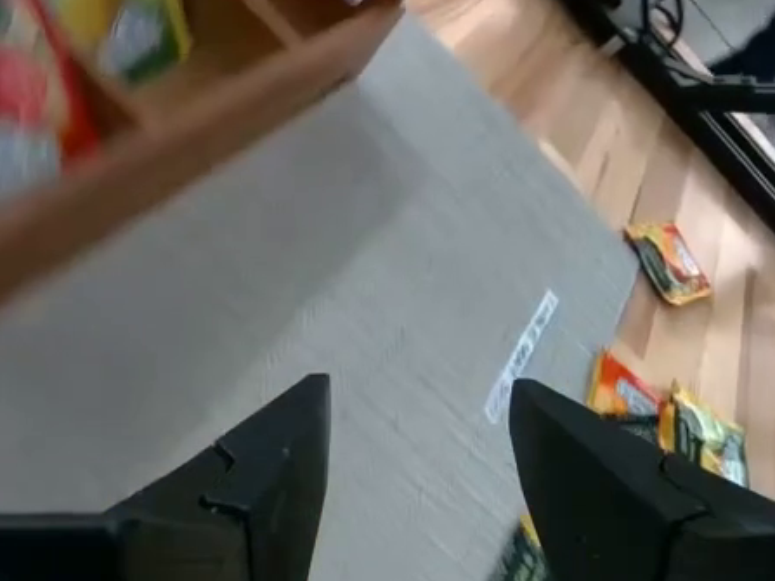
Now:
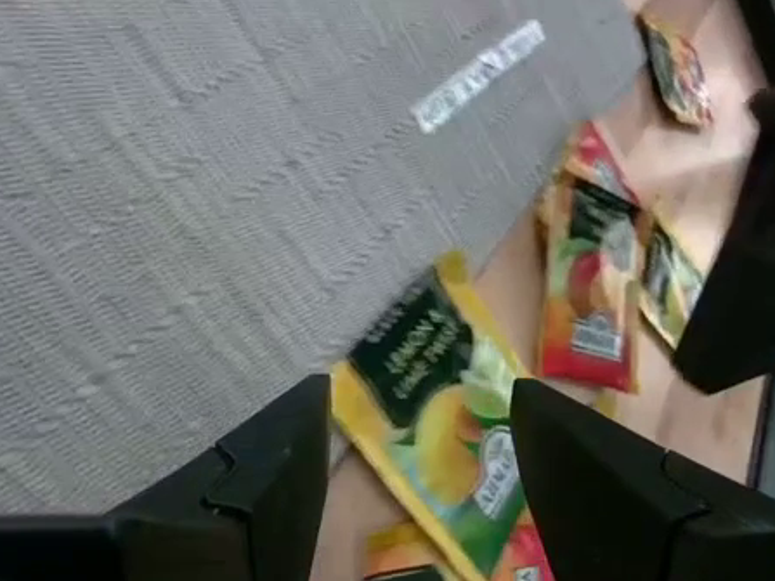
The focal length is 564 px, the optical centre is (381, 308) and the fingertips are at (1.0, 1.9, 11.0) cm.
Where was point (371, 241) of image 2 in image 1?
[478, 521]
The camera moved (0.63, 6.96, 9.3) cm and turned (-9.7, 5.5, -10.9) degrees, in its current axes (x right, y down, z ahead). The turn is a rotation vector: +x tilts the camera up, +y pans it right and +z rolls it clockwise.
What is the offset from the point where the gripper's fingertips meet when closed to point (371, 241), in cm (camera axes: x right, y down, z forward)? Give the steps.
Same point in image 1: (478, 521)
Lens distortion: small
Without the rotation = (478, 521) rotated by (9.7, -5.5, 10.9) degrees = (389, 425)
Parallax in y = 425 - 241 = 184 px
Pixels from centre = 425 - 308 = 117 px
Depth = (focal length · move down - pixels from centre · move ahead) / parallax = (564 · 6.96 - 117 · 9.3) / 184 = (3925.44 - 1088.1) / 184 = 2837.34 / 184 = 15.4 cm
Right of the camera = (x - centre x) · depth / focal length = (371 - 381) · 15.4 / 564 = -0.3 cm
Down from the camera = (y - centre y) · depth / focal length = (241 - 308) · 15.4 / 564 = -1.8 cm
Offset = (right, down, depth) - fingertips = (-0.3, -1.8, 15.4) - (1.0, 1.9, 11.0) = (-1.3, -3.7, 4.4) cm
Would the fingertips close on that exact spot? no
